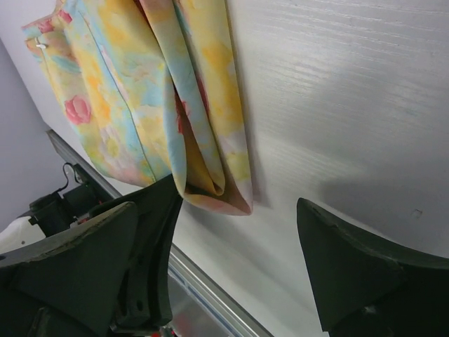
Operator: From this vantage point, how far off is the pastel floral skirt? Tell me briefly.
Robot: It's roughly 182 mm from the lens.
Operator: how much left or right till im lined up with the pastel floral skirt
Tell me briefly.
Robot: Maybe 51 mm left.
